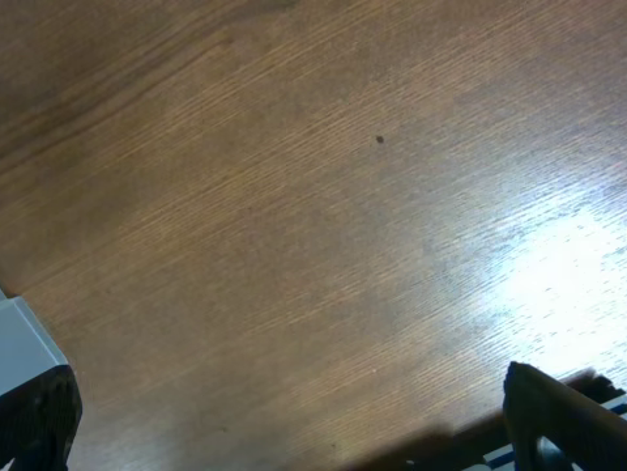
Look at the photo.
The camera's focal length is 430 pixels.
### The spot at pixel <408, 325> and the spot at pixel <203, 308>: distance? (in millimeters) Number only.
143

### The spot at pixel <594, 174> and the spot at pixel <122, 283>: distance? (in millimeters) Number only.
322

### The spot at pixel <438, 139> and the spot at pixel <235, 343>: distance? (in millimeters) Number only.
194

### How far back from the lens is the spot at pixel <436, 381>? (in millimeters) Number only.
307

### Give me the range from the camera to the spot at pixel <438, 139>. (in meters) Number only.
0.276

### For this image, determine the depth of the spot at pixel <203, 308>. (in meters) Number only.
0.293

